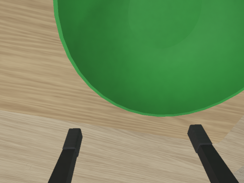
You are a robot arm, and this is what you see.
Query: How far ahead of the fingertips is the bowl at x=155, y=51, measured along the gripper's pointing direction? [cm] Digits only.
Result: 8.8
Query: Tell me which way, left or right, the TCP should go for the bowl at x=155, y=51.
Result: right
